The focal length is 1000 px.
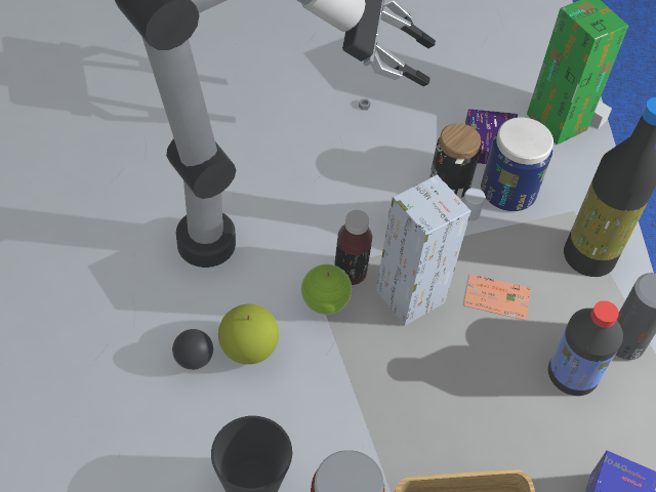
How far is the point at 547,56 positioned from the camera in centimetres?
145.4

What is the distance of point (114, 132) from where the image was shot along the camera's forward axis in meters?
1.484

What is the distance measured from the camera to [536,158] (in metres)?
1.347

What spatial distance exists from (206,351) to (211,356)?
16 mm

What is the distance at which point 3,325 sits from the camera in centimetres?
128.1

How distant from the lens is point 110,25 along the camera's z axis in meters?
1.618

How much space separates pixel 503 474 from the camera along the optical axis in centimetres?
114.9

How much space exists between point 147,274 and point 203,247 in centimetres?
8.5

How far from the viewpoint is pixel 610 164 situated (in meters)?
1.235

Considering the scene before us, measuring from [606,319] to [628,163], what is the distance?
0.657ft

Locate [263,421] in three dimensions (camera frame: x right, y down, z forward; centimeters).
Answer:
(-7.2, 19.9, 113.0)

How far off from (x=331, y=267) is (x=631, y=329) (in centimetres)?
39.1

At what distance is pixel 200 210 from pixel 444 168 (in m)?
0.353

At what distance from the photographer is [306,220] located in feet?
4.621

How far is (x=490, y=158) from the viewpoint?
1.398 m

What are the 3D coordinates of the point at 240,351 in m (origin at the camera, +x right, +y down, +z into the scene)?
(-0.107, 0.128, 1.221)

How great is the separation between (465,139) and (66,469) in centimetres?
67.4

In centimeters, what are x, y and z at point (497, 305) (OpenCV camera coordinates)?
(23.0, 8.1, 134.1)
